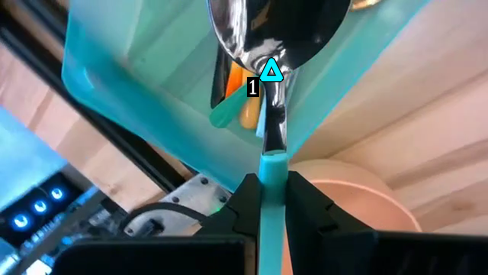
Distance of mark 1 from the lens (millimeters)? 87 millimeters
